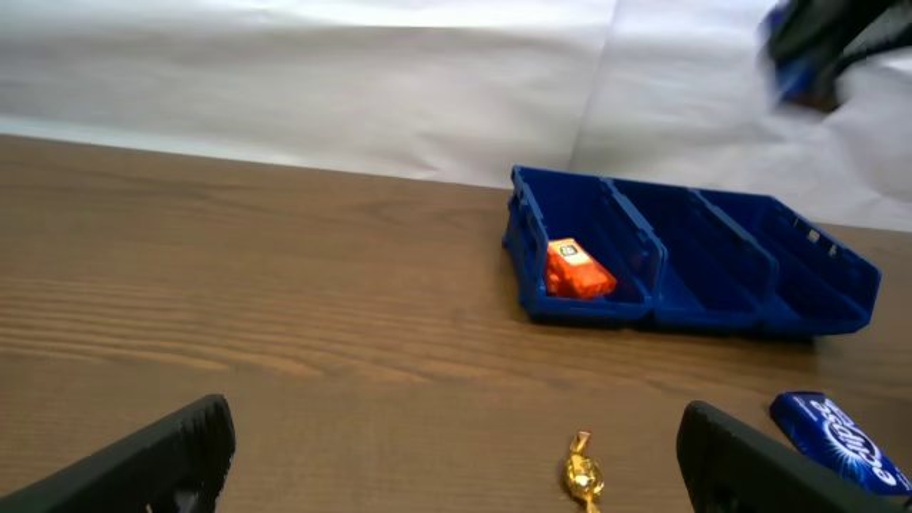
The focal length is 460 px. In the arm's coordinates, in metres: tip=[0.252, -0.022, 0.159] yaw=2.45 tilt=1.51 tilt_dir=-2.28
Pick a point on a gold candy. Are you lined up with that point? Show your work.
Gold candy: at (584, 478)
Where the gripper would land if lowered vertically: below the picture
Gap right in the picture ≈ 0.096 m
Gap up in the picture ≈ 0.103 m
Picture right, in the arm's axes = (cos(yaw), sin(yaw)) = (cos(2.45), sin(2.45)) = (-0.770, 0.638)
Picture up, in the arm's axes = (-sin(yaw), cos(yaw)) = (-0.638, -0.770)
Move = gap right × picture right + gap up × picture up = 0.096 × (-0.770, 0.638) + 0.103 × (-0.638, -0.770) = (-0.140, -0.018) m
Target = tip + move = (0.252, -0.022) + (-0.140, -0.018) = (0.112, -0.040) m
Distance to move = √((-0.140)² + (-0.018)²) = 0.141 m
Lined up (within 0.02 m)? 0.141 ≥ 0.02, so no
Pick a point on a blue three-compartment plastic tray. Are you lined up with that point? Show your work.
Blue three-compartment plastic tray: at (723, 264)
Where the gripper would land if lowered vertically: below the picture
Gap right in the picture ≈ 0.256 m
Gap up in the picture ≈ 0.315 m
Picture right, in the arm's axes = (cos(yaw), sin(yaw)) = (cos(2.45), sin(2.45)) = (-0.770, 0.638)
Picture up, in the arm's axes = (-sin(yaw), cos(yaw)) = (-0.638, -0.770)
Move = gap right × picture right + gap up × picture up = 0.256 × (-0.770, 0.638) + 0.315 × (-0.638, -0.770) = (-0.398, -0.079) m
Target = tip + move = (0.252, -0.022) + (-0.398, -0.079) = (-0.146, -0.101) m
Distance to move = √((-0.398)² + (-0.079)²) = 0.406 m
Lined up (within 0.02 m)? 0.406 ≥ 0.02, so no
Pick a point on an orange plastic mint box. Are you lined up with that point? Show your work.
Orange plastic mint box: at (577, 278)
Where the gripper would land if lowered vertically: below the picture
Gap right in the picture ≈ 0.112 m
Gap up in the picture ≈ 0.265 m
Picture right, in the arm's axes = (cos(yaw), sin(yaw)) = (cos(2.45), sin(2.45)) = (-0.770, 0.638)
Picture up, in the arm's axes = (-sin(yaw), cos(yaw)) = (-0.638, -0.770)
Move = gap right × picture right + gap up × picture up = 0.112 × (-0.770, 0.638) + 0.265 × (-0.638, -0.770) = (-0.255, -0.133) m
Target = tip + move = (0.252, -0.022) + (-0.255, -0.133) = (-0.003, -0.155) m
Distance to move = √((-0.255)² + (-0.133)²) = 0.288 m
Lined up (within 0.02 m)? 0.288 ≥ 0.02, so no
